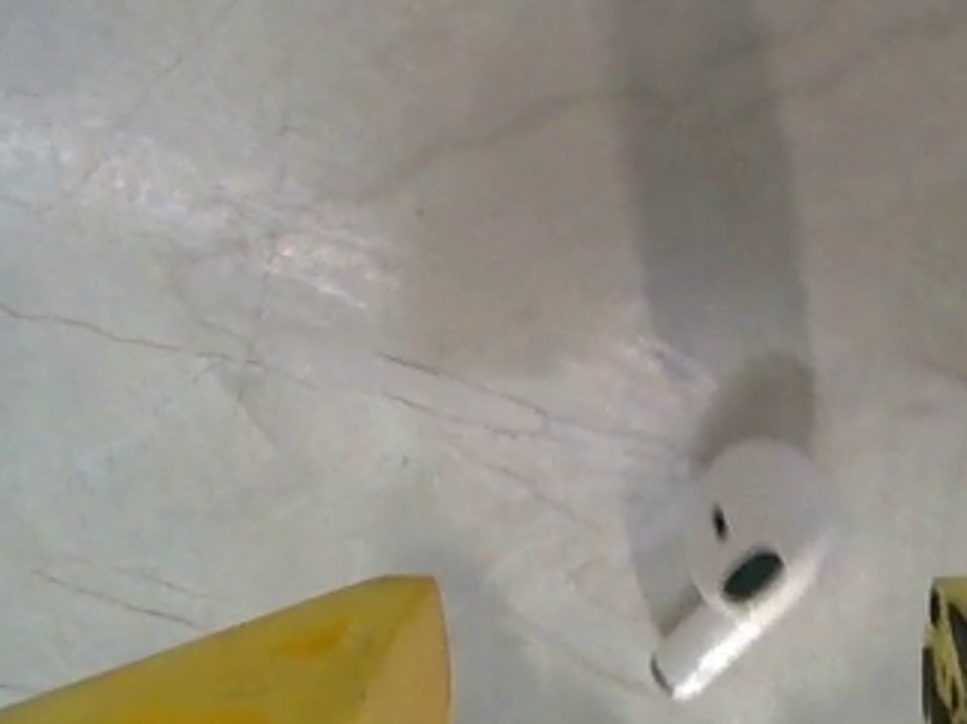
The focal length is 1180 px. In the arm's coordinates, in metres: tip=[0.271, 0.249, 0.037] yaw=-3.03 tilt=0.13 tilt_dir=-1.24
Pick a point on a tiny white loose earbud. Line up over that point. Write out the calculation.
Tiny white loose earbud: at (737, 566)
Spot straight below the gripper: (688, 467)
Offset right in the image ~ 0.005 m
Offset up in the image ~ -0.009 m
Image right, in the arm's axes = (cos(yaw), sin(yaw)) = (cos(-3.03), sin(-3.03)) = (-0.994, -0.111)
Image up, in the arm's axes = (-sin(yaw), cos(yaw)) = (0.111, -0.994)
Move = offset right * image right + offset up * image up = 0.005 * (-0.994, -0.111) + (-0.009) * (0.111, -0.994) = (-0.006, 0.008) m
Goal = tip + move = (0.271, 0.249) + (-0.006, 0.008) = (0.265, 0.257) m
Distance to move = sqrt((-0.006)**2 + 0.008**2) = 0.010 m
Lined up to begin with (within 0.02 m)? 0.010 < 0.02, so yes
